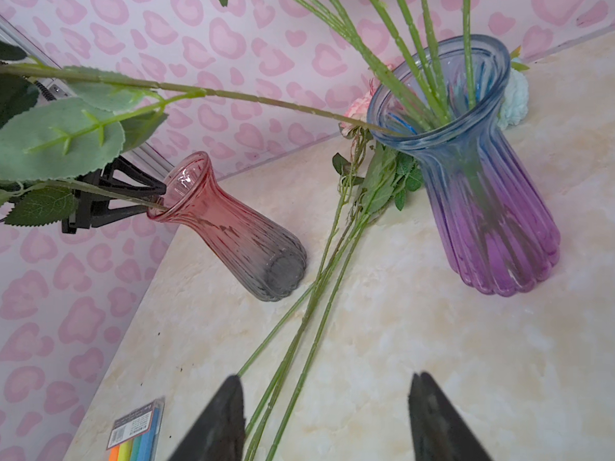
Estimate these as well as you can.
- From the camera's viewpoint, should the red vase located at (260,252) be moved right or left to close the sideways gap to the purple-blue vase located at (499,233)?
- Right.
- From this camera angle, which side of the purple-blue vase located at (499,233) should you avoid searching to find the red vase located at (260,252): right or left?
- Right.
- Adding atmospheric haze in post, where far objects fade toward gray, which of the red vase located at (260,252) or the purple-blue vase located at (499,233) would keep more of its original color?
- The purple-blue vase.
